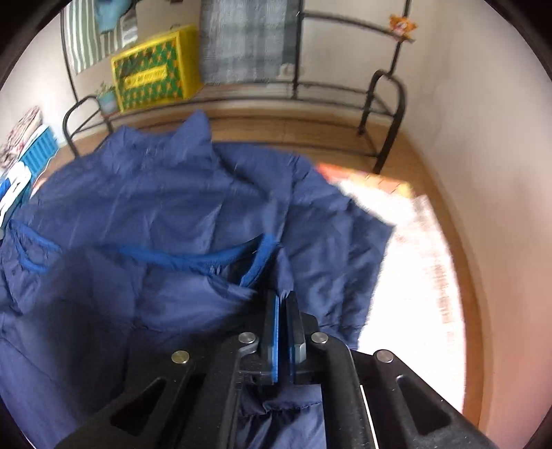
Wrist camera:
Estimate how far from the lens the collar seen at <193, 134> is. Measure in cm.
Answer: 25 cm
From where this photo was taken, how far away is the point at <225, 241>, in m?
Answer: 0.16 m
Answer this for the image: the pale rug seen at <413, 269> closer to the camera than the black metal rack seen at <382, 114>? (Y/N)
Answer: Y
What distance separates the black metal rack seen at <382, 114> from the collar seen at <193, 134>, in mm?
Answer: 691 mm
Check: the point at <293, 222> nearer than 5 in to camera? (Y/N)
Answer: N
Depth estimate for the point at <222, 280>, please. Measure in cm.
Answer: 15 cm
